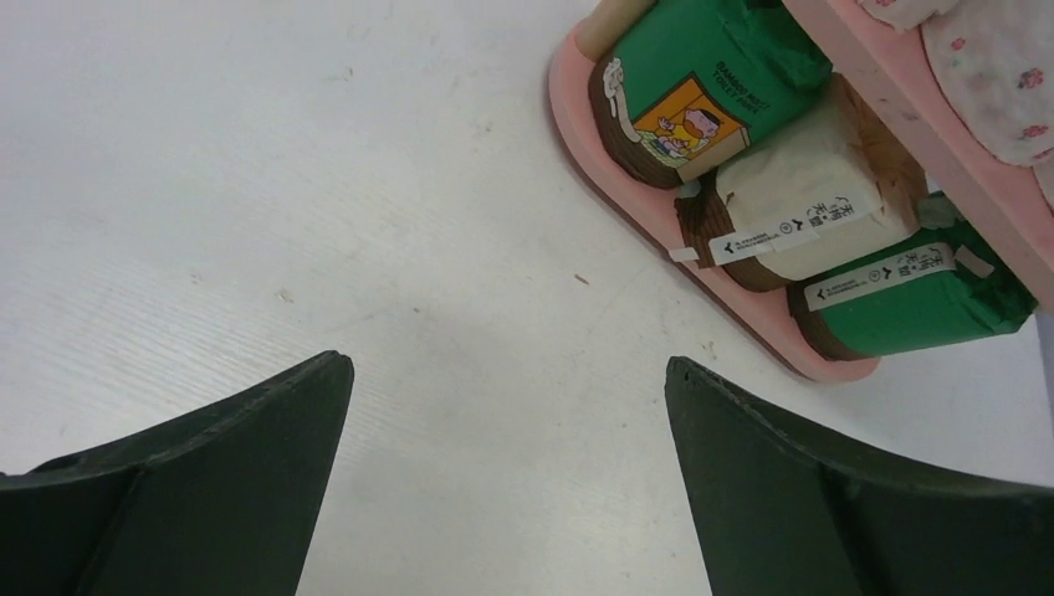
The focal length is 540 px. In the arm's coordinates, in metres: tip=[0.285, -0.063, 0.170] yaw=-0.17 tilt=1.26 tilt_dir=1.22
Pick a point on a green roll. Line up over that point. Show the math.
Green roll: at (927, 294)
Where the gripper would land: (362, 422)
Gap right in the picture: about 0.324 m
Gap up in the picture: about 0.090 m
Picture right, in the arm's axes = (cos(yaw), sin(yaw)) = (cos(-0.17), sin(-0.17)) = (0.986, -0.169)
Picture up, in the arm's axes = (-sin(yaw), cos(yaw)) = (0.169, 0.986)
Move = gap right * picture right + gap up * picture up = 0.324 * (0.986, -0.169) + 0.090 * (0.169, 0.986) = (0.335, 0.034) m
Goal = tip + move = (0.285, -0.063) + (0.335, 0.034) = (0.620, -0.029) m
Distance to move = sqrt(0.335^2 + 0.034^2) = 0.337 m
Lined up already (within 0.02 m)? 0.337 >= 0.02, so no
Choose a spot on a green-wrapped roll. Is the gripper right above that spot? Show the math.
Green-wrapped roll: at (715, 68)
Where the gripper would land: (362, 422)
Gap right in the picture: about 0.145 m
Gap up in the picture: about 0.194 m
Picture right, in the arm's axes = (cos(yaw), sin(yaw)) = (cos(-0.17), sin(-0.17)) = (0.986, -0.169)
Picture up, in the arm's axes = (-sin(yaw), cos(yaw)) = (0.169, 0.986)
Move = gap right * picture right + gap up * picture up = 0.145 * (0.986, -0.169) + 0.194 * (0.169, 0.986) = (0.176, 0.167) m
Goal = tip + move = (0.285, -0.063) + (0.176, 0.167) = (0.461, 0.104) m
Distance to move = sqrt(0.176^2 + 0.167^2) = 0.243 m
Lined up (within 0.02 m)? 0.243 >= 0.02, so no
